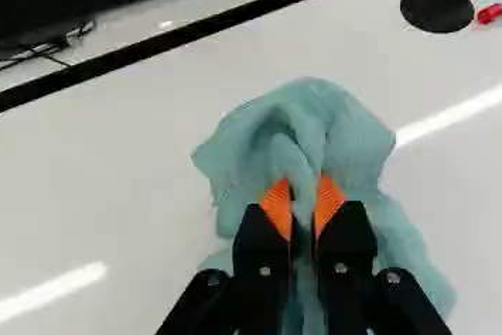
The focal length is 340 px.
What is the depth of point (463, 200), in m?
0.303
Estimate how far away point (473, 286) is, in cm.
26.7
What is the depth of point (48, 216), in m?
0.315
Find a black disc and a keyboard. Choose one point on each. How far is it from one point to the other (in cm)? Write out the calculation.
Black disc: at (443, 9), depth ≈ 42.3 cm
Keyboard: at (21, 2), depth ≈ 42.0 cm
Gap across the image ≈ 53.0 cm
Depth gap = 42.3 - 42.0 = 0.3 cm
Distance = √(gap across the image² + depth gap²) = √(53.0² + 0.3²) = 53.0 cm
